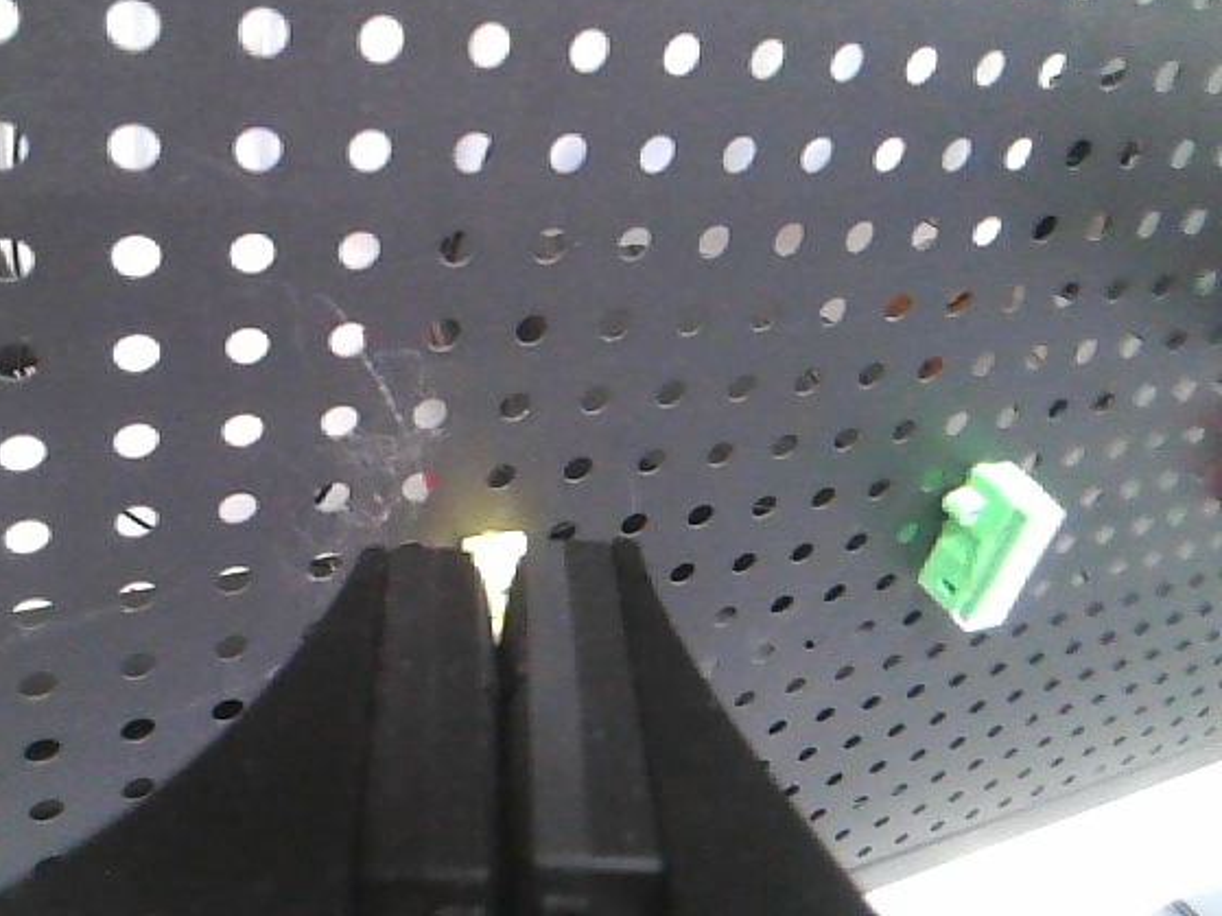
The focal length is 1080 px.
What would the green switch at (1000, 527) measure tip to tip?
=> Around 0.038 meters.
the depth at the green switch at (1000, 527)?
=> Around 0.246 meters.
